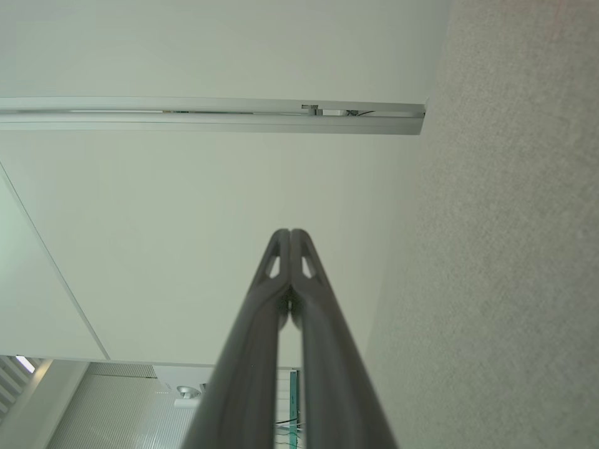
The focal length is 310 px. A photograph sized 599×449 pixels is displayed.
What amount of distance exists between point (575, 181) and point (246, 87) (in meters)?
0.59

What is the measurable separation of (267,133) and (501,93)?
1.702 feet

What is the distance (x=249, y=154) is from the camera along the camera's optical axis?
0.70 metres

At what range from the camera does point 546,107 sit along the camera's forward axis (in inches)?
6.65

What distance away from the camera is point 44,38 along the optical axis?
0.56m

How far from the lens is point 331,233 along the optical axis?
832 millimetres

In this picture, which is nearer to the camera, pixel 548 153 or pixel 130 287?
pixel 548 153

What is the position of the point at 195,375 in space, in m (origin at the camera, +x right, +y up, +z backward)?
(-0.524, -0.763, -1.522)

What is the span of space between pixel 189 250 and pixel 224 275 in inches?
5.20

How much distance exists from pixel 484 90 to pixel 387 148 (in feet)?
1.53

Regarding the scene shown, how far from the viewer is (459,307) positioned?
10.05 inches

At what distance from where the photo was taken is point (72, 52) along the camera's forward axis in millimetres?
574

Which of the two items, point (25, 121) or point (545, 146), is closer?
point (545, 146)

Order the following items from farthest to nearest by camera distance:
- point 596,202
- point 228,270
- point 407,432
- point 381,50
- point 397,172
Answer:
1. point 228,270
2. point 397,172
3. point 381,50
4. point 407,432
5. point 596,202

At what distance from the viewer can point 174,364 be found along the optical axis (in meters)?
1.23

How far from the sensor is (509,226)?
0.20 m

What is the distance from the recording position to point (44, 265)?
898 mm

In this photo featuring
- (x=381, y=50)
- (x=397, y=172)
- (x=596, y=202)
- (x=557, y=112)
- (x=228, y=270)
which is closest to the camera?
(x=596, y=202)

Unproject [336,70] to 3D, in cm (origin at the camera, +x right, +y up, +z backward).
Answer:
(7.2, 30.6, -60.2)

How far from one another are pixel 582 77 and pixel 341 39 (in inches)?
20.02

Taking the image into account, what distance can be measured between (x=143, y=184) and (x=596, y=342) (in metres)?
0.82

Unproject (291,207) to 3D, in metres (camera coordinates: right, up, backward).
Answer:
(-0.020, 0.045, -0.783)

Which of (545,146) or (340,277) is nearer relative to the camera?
(545,146)
